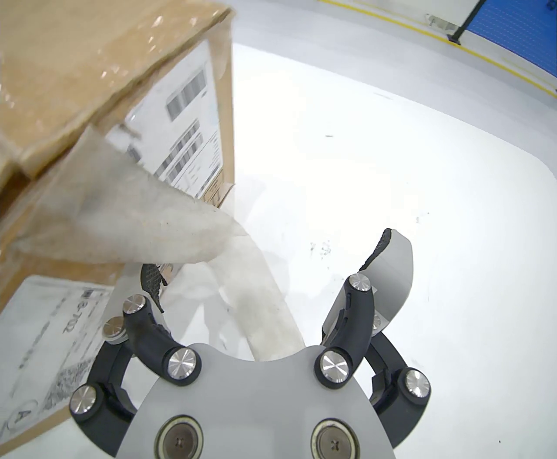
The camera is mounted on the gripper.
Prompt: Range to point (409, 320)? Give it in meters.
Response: Maybe 0.208 m.

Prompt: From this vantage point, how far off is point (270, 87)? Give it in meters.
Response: That's 0.314 m.

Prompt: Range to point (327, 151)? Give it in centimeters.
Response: 27.9 cm from the camera.

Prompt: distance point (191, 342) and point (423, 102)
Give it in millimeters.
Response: Close to 1972 mm.

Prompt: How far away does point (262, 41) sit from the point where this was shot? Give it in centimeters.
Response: 145.7 cm or so.

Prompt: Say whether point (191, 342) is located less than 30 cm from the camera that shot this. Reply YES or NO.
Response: YES

